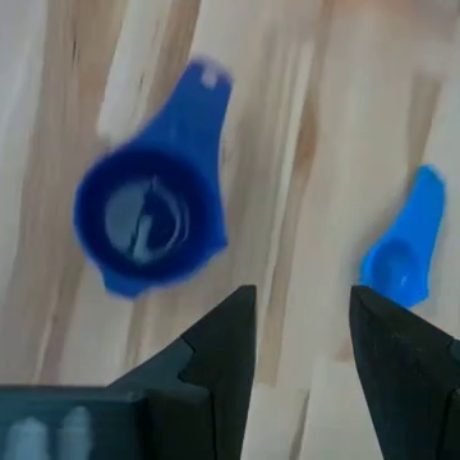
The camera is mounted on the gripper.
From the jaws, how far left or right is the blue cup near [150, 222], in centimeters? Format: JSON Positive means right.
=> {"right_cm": -8.1}
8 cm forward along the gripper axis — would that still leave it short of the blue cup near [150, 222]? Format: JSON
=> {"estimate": true}
